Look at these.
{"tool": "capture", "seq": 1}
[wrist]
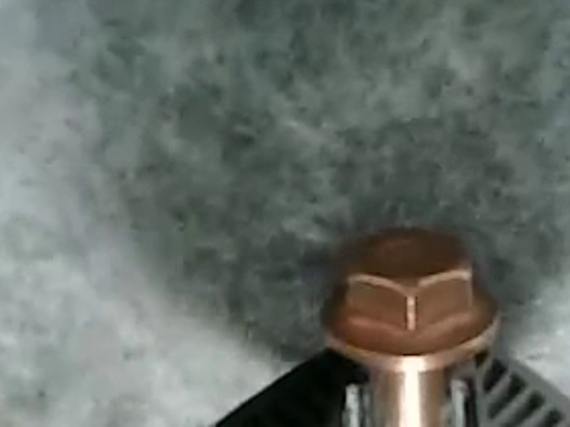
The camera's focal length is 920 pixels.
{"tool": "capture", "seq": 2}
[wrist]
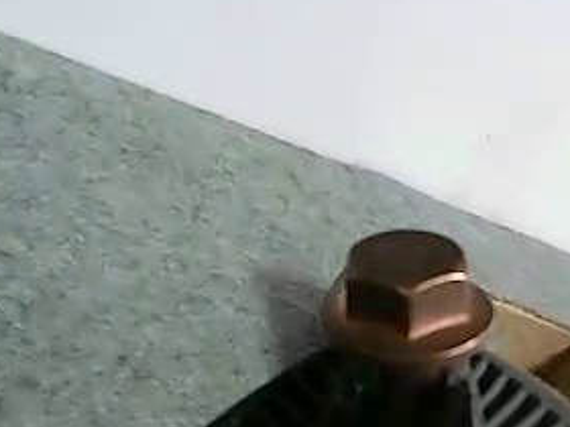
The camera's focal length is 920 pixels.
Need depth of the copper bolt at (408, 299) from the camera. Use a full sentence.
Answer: The z-distance from the camera to the copper bolt at (408, 299) is 4.5 in.
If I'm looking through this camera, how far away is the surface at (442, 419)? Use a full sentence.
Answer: The distance between the lens and the surface at (442, 419) is 4.7 in.
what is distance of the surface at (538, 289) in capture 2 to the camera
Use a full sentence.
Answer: The depth of the surface at (538, 289) in capture 2 is 24.5 in.
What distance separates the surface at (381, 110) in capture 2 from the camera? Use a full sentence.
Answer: Looking through the camera, the surface at (381, 110) in capture 2 is about 23.0 in away.
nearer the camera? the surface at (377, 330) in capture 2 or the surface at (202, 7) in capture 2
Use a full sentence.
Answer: Comparing how far the surface at (377, 330) in capture 2 and the surface at (202, 7) in capture 2 are from the camera, the nearer is the surface at (377, 330) in capture 2.
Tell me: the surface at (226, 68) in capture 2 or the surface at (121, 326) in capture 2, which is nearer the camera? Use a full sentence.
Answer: Out of the surface at (226, 68) in capture 2 and the surface at (121, 326) in capture 2, closest to the camera is the surface at (121, 326) in capture 2.
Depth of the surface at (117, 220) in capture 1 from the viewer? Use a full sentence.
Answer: The surface at (117, 220) in capture 1 has a depth from the camera of 5.0 in.
